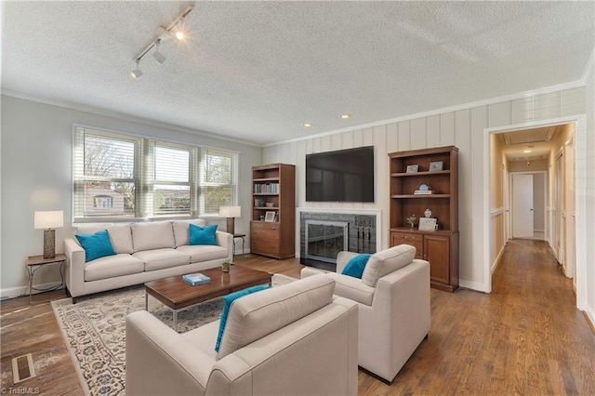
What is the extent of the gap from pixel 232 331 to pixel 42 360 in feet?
7.11

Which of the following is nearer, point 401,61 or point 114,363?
point 114,363

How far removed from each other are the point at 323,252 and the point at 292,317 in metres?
4.14

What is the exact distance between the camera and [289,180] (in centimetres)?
587

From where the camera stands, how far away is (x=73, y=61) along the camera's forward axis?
2668 mm

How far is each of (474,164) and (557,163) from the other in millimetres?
3239

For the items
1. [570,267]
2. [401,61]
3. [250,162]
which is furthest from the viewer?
[250,162]

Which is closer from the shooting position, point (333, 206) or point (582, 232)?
point (582, 232)

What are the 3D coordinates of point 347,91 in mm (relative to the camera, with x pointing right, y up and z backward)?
(615, 1317, -3350)

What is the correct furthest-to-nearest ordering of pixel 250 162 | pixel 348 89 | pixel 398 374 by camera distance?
pixel 250 162 → pixel 348 89 → pixel 398 374

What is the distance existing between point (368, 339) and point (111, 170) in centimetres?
443

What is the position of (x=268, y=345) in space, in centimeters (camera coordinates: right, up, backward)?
(-11, -57, -105)

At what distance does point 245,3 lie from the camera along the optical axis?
1849 mm

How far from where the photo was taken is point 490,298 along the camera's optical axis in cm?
338

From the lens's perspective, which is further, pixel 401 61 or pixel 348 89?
pixel 348 89

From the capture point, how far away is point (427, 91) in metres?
3.34

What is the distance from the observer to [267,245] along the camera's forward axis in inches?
228

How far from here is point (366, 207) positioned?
191 inches

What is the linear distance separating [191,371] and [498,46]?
10.5ft

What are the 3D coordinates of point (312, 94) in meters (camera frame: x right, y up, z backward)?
(0.20, 1.32, -3.45)

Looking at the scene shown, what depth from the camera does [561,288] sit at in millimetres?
3691

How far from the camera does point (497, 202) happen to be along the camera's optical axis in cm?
542

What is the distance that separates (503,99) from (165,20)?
393cm
